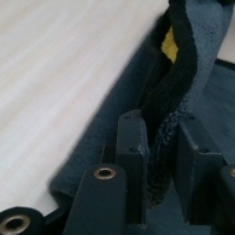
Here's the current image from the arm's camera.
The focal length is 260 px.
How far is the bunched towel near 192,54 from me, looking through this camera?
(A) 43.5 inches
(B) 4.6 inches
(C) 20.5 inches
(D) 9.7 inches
(B)
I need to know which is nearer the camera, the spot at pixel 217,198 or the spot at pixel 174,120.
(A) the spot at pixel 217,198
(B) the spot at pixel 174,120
(A)
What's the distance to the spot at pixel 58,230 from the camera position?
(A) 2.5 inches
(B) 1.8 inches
(A)
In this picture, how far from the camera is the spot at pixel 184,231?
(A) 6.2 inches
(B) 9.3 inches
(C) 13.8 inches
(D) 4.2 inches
(A)
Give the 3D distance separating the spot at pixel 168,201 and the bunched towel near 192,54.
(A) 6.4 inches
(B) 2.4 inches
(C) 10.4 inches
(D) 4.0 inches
(D)
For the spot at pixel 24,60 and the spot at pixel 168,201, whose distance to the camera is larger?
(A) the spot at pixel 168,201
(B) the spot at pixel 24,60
(B)
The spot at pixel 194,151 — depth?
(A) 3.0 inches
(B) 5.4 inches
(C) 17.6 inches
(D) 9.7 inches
(A)
